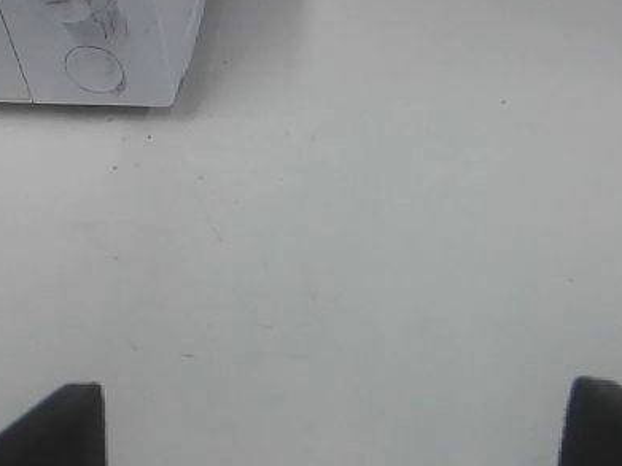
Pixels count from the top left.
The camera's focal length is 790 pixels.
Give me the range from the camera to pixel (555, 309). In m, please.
0.431 meters
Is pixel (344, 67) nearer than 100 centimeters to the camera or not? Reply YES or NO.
YES
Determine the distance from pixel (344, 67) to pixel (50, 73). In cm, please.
20.3 centimeters
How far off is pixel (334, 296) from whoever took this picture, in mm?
439 millimeters
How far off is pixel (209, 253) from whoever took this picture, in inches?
18.2 inches
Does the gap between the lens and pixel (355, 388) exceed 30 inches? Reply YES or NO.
NO
